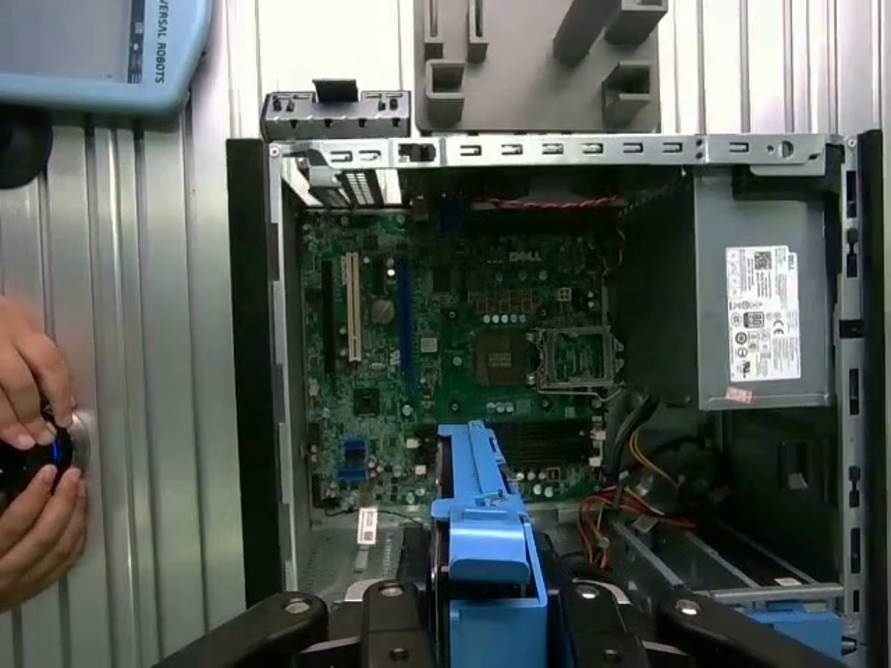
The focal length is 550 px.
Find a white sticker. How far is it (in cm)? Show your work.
Position in the image: (762, 272)
Endpoints: (761, 246), (766, 379)
Size in the image = sqrt((766 - 761)**2 + (379 - 246)**2) = 133 px
Physical size ~ 7.7 cm
Distance from the camera = focal length * physical size / size in the image = 550 * 7.7 / 133 = 31.8 cm
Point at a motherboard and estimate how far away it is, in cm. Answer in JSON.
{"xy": [437, 326], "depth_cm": 44.8}
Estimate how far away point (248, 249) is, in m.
0.287
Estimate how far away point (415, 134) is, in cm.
46.2
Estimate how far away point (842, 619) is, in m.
0.313
